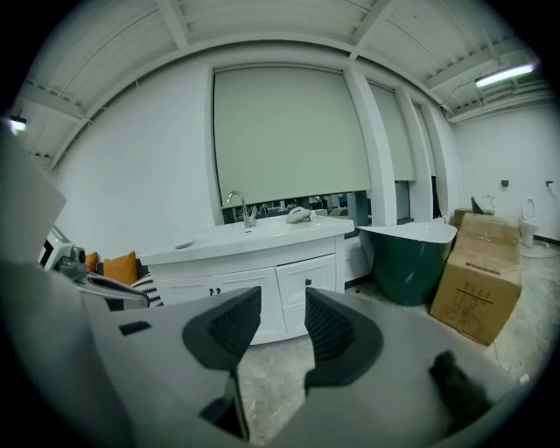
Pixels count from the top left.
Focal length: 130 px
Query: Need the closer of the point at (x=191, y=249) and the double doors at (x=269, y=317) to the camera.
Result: point at (x=191, y=249)
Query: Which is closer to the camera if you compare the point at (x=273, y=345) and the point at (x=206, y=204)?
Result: point at (x=273, y=345)
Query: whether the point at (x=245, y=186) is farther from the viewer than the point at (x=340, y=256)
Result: Yes
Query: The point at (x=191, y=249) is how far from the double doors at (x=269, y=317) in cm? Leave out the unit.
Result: 50.9
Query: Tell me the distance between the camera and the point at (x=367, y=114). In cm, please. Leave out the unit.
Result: 106.2
